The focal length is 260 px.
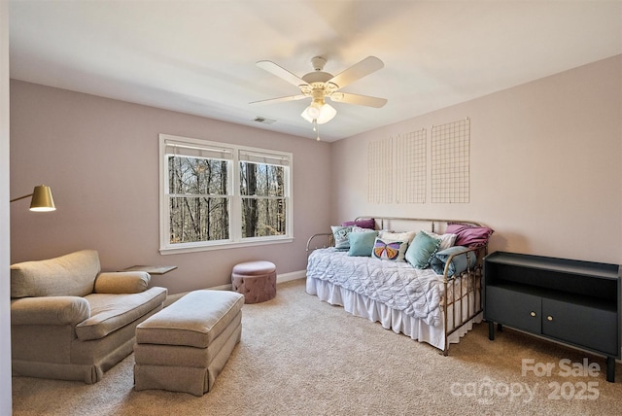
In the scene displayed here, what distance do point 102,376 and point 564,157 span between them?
14.3ft

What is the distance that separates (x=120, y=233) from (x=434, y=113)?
421cm

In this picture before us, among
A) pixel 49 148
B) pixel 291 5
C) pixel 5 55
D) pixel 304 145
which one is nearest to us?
pixel 5 55

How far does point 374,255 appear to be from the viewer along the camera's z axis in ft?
11.0

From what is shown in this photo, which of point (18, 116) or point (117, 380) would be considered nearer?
point (117, 380)

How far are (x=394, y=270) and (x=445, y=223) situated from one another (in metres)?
1.15

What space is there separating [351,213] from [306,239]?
3.07 ft

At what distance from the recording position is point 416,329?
8.36 ft

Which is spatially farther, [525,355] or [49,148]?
[49,148]

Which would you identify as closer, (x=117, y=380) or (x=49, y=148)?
(x=117, y=380)

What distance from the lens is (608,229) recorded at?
7.34ft

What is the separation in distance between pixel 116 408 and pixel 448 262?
2657 millimetres

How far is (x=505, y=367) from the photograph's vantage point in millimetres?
2109

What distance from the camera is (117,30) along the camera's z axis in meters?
1.87

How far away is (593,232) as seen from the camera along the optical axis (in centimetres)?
231

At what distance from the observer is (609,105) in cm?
222

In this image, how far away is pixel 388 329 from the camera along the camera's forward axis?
280 cm

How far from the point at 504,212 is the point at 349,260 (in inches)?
70.7

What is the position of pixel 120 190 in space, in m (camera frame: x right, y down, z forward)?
(-2.26, -0.20, 3.10)

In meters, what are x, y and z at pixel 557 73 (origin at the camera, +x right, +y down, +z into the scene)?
(2.32, -1.27, 2.47)

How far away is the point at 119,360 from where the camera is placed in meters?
2.17

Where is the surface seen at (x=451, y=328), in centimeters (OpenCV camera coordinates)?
(130, 111, 242)

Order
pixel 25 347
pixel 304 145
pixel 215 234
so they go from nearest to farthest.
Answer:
pixel 25 347 < pixel 215 234 < pixel 304 145
